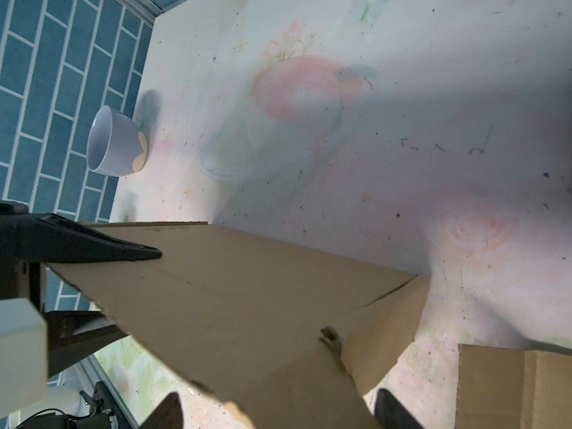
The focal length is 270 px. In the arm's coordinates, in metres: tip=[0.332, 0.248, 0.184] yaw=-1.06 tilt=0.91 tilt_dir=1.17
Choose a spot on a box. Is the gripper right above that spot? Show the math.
Box: at (552, 414)
Where the gripper would land: (397, 350)
Error right in the picture ≈ 0.088 m
Error up in the picture ≈ -0.029 m
Picture right, in the arm's axes = (cos(yaw), sin(yaw)) = (cos(-1.06), sin(-1.06)) = (0.489, -0.872)
Picture up, in the arm's axes = (-sin(yaw), cos(yaw)) = (0.872, 0.489)
Move = error right × picture right + error up × picture up = 0.088 × (0.489, -0.872) + (-0.029) × (0.872, 0.489) = (0.018, -0.091) m
New position = tip + move = (0.332, 0.248) + (0.018, -0.091) = (0.350, 0.157) m
Distance to move = √(0.018² + (-0.091)²) = 0.093 m
Lined up (within 0.02 m)? 0.093 ≥ 0.02, so no
